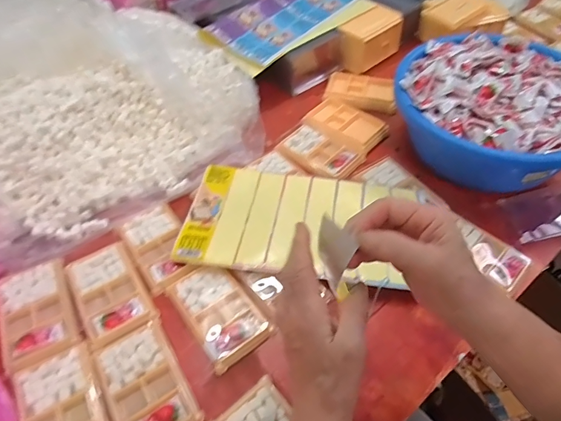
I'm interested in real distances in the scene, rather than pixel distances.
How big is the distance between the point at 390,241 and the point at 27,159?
0.579 metres

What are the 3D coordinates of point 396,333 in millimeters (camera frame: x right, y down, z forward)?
(144, 152, 461)

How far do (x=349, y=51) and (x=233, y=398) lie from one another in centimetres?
68.0

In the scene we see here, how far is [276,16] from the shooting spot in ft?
2.665

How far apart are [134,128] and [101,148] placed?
6.1 centimetres

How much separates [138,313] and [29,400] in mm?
134

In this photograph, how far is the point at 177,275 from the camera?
53.0 centimetres

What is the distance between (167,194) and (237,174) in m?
0.113

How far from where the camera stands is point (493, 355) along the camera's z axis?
0.948 feet

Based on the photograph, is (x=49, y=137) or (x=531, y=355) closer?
(x=531, y=355)

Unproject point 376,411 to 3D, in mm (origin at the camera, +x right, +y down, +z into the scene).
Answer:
(105, 219, 407)

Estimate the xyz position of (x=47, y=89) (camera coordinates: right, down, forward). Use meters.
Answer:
(-0.377, -0.196, 0.695)

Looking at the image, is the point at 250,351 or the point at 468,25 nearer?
the point at 250,351

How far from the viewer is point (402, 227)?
0.945 feet

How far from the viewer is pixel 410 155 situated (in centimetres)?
64.2

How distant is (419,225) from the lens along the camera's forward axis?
0.915 feet

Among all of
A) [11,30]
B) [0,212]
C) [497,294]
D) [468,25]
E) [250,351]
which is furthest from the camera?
[468,25]

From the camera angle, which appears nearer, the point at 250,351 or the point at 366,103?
the point at 250,351

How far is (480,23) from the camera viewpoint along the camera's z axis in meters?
0.785

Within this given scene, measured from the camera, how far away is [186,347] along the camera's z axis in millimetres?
480

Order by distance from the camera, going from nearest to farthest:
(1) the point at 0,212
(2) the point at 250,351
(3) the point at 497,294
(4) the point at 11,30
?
(3) the point at 497,294
(2) the point at 250,351
(1) the point at 0,212
(4) the point at 11,30

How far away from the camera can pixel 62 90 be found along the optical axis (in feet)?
2.262

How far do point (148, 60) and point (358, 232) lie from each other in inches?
21.39
